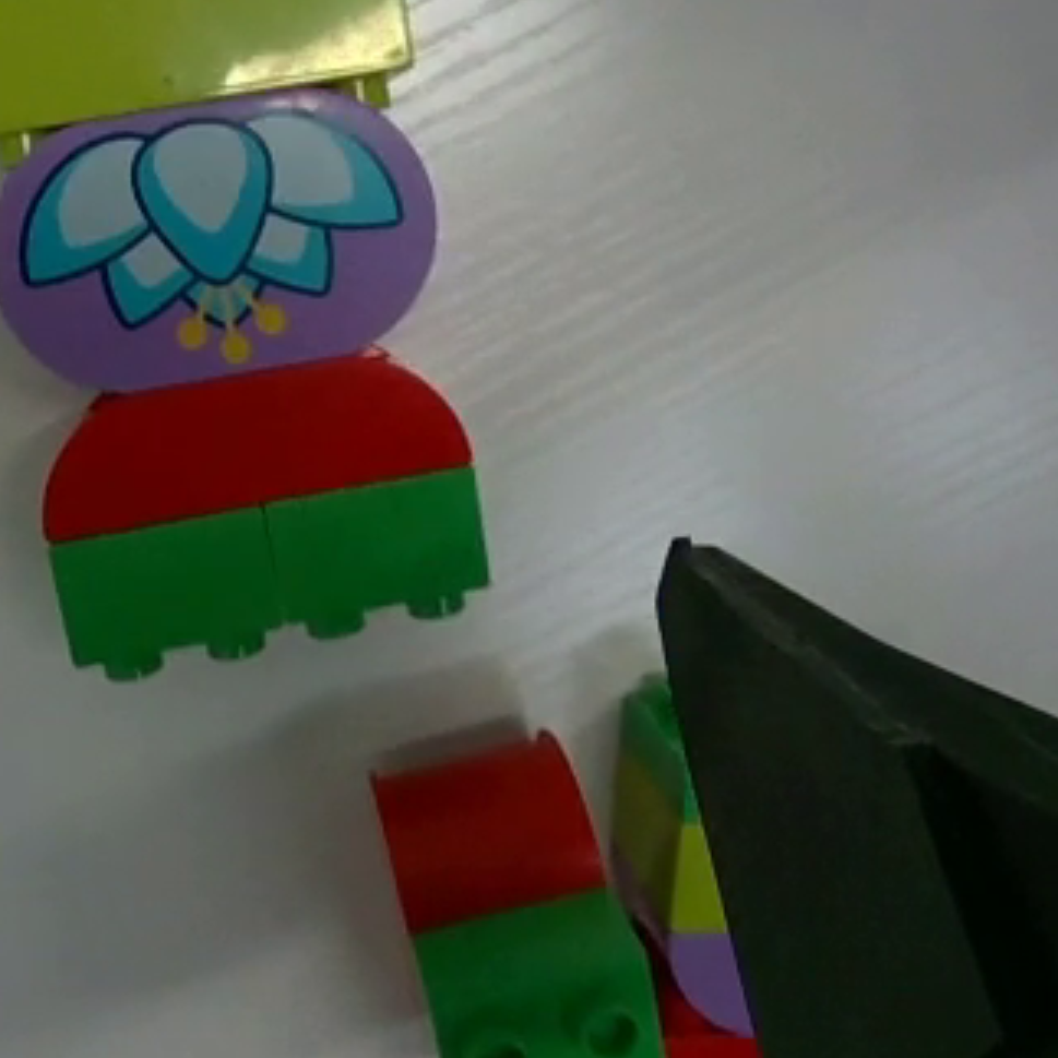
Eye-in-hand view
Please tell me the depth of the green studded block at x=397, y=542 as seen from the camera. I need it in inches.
7.5
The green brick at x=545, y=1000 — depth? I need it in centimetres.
17.8
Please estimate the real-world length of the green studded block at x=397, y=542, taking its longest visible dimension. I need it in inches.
1.2
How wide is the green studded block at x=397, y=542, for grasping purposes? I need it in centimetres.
1.8
